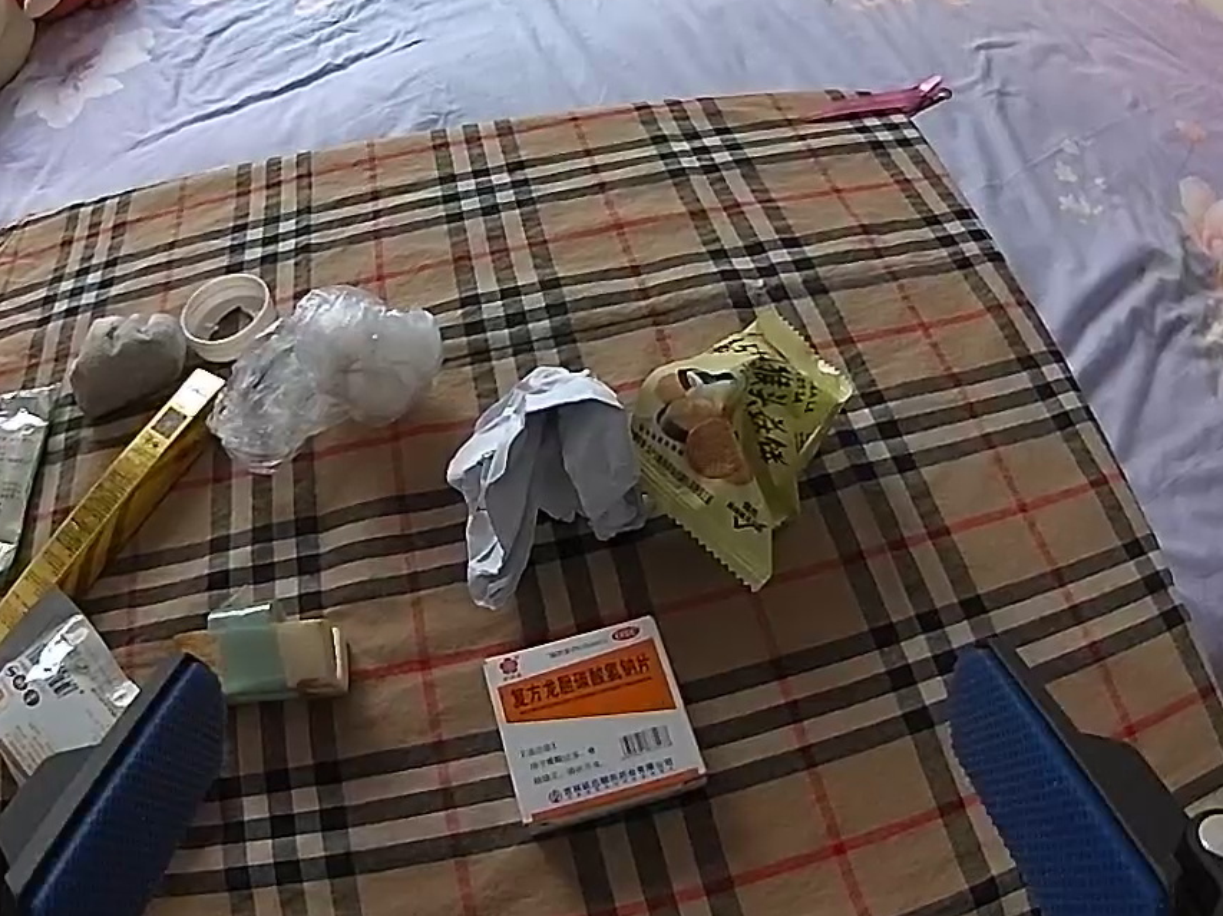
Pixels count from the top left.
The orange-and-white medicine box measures 5.0 cm across.
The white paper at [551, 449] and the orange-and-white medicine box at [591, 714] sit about 7.6 cm from each other.
